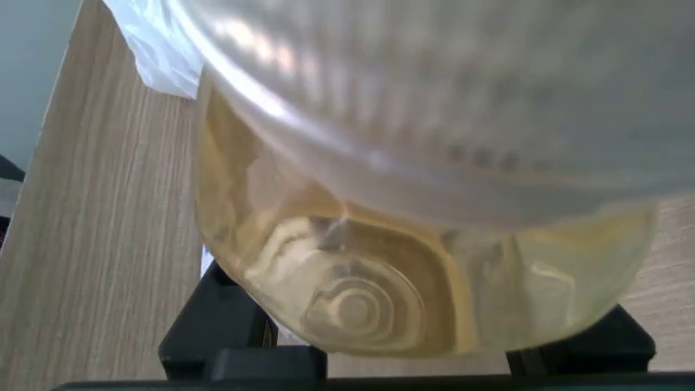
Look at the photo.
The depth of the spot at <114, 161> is 25.0 cm.
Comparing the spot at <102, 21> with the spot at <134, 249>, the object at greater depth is the spot at <102, 21>.
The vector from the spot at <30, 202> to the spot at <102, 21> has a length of 17.2 cm.
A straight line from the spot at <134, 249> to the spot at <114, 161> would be 6.7 cm long.
